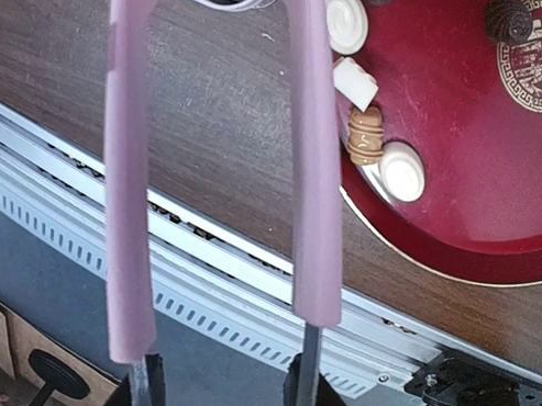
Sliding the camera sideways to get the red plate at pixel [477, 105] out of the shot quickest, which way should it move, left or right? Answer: left
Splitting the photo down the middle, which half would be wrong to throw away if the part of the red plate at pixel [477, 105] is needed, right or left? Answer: right
